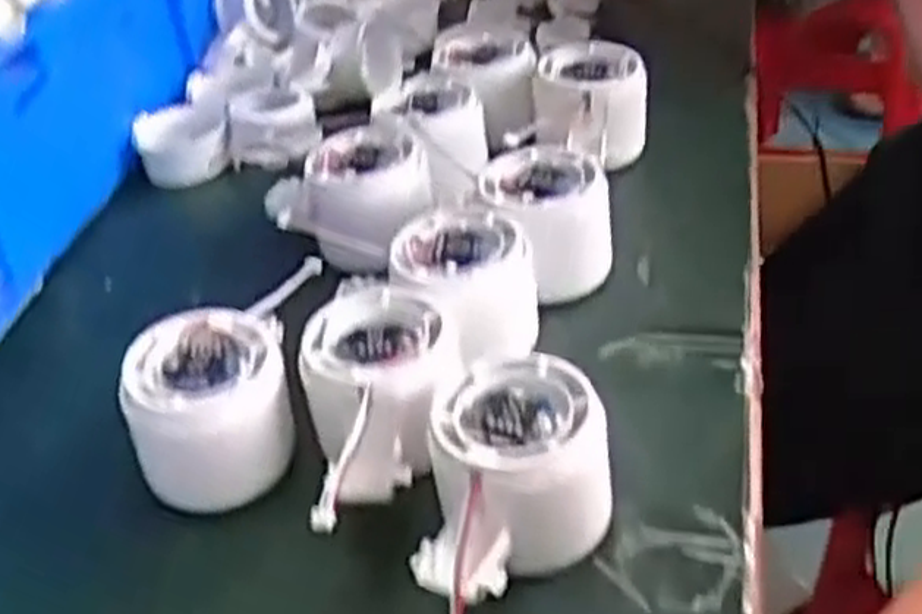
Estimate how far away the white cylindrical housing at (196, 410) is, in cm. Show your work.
Opposite edges: (207, 307), (207, 514)
Actual size ≈ 7.7 cm
Size in the image = 514 - 307 = 207 px
Focal length ≈ 1110 px
Depth = focal length × actual size / size in the image = 1110 × 7.7 / 207 = 41.3 cm
